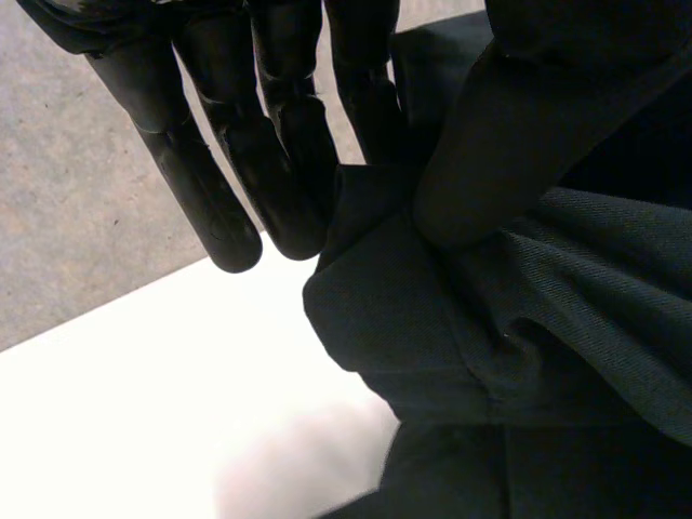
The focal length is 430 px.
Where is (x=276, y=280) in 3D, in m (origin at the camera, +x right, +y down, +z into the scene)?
(-0.084, 0.021, 0.503)

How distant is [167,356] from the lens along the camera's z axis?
41.8cm

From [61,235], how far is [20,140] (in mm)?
123

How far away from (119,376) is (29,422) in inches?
3.19

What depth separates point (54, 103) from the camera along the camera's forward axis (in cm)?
51.4

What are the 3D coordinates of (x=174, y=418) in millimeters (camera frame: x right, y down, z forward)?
(-135, 122, 330)

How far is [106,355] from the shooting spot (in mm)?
458

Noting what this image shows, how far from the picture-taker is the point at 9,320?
0.557 meters

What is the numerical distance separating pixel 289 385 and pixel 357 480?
0.346 ft

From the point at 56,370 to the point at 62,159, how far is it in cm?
26.3

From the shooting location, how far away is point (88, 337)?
1.688 feet

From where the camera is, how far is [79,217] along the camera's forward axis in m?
0.561

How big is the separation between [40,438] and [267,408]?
21.0cm

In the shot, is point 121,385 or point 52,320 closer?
point 121,385

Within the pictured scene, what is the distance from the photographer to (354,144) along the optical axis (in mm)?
715

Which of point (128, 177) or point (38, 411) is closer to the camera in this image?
point (38, 411)

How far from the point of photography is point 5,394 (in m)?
0.450

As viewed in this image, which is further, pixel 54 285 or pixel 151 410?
pixel 54 285

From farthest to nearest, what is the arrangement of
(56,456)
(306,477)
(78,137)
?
1. (78,137)
2. (56,456)
3. (306,477)

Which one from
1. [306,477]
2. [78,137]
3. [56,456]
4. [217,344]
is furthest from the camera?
[78,137]

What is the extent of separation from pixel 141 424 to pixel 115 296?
33.0 cm

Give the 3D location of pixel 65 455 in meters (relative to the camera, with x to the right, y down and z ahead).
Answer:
(-0.220, 0.150, 0.328)

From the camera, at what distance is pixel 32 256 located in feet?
1.801
